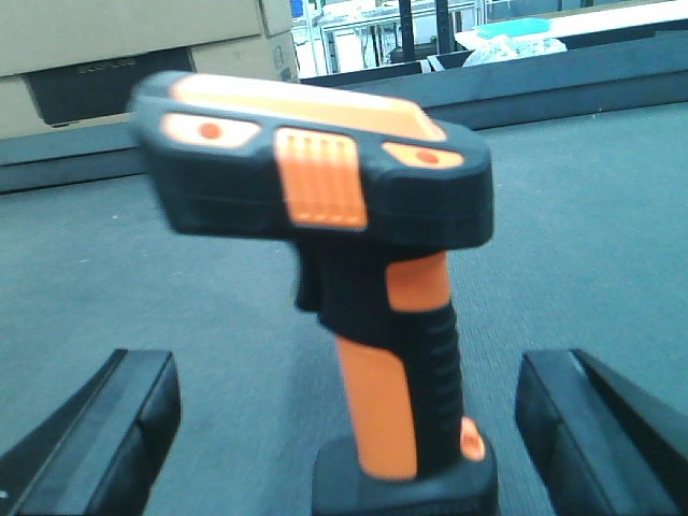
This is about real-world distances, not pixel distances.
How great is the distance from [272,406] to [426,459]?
0.116 meters

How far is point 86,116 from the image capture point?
2.610 ft

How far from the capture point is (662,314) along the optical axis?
0.320 meters

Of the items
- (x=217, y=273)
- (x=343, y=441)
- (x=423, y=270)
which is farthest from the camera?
(x=217, y=273)

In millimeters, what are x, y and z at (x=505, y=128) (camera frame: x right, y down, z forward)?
(216, -158, 719)

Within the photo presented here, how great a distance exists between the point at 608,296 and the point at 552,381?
27.6cm

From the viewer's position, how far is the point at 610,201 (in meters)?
0.471

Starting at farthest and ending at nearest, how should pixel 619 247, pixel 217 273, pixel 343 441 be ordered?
pixel 217 273 > pixel 619 247 > pixel 343 441

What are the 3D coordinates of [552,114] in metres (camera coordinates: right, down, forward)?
(0.278, -0.176, 0.719)

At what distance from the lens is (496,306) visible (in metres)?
0.355

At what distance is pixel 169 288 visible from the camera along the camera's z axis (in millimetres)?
452

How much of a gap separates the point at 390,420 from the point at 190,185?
0.118m

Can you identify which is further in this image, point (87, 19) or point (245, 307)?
point (87, 19)

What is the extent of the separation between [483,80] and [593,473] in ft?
2.244

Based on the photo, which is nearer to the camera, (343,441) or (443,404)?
(443,404)

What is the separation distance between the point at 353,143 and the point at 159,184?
0.176 feet

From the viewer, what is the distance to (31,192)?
805 mm

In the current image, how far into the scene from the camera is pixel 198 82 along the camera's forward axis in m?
0.160

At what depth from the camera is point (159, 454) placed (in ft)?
0.335

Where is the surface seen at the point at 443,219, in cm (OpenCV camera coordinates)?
(2.8, -0.7, 14.9)

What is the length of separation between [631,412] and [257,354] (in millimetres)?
285

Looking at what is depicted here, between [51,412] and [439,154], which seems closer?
[439,154]

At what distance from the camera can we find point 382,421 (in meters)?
0.202
